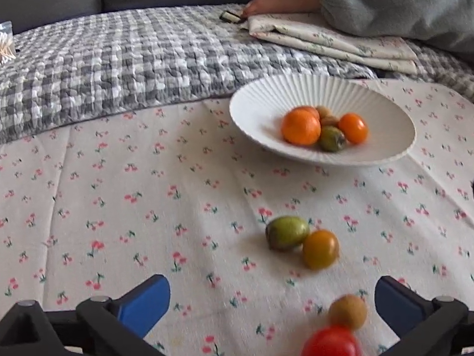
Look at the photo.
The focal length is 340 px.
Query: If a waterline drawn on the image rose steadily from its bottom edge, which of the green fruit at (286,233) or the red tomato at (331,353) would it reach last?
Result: the green fruit
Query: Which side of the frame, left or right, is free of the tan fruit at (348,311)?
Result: left
